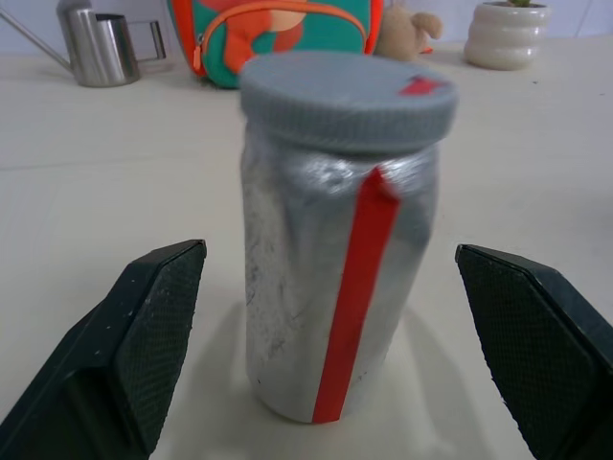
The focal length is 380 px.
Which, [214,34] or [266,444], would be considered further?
[214,34]

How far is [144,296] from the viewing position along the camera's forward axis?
0.067m

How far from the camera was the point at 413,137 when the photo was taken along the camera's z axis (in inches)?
2.43

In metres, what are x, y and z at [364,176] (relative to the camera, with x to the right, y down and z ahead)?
(0.010, -0.010, 0.069)

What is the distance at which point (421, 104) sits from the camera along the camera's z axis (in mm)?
60

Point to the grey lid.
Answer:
(346, 97)

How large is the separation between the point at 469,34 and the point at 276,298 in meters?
0.623

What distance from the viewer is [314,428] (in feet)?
0.385

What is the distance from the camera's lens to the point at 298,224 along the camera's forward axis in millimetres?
74

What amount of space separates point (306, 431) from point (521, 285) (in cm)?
8.0

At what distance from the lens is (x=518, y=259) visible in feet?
0.268

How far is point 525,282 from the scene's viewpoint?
0.072 meters

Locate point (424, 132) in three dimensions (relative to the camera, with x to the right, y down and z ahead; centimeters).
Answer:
(2.0, -1.6, 6.3)

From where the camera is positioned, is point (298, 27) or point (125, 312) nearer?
point (125, 312)

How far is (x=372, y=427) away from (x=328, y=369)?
0.034 metres

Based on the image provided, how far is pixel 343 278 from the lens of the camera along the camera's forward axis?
8.1cm

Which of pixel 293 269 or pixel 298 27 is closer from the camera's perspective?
pixel 293 269

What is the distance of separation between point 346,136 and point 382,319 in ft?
0.179
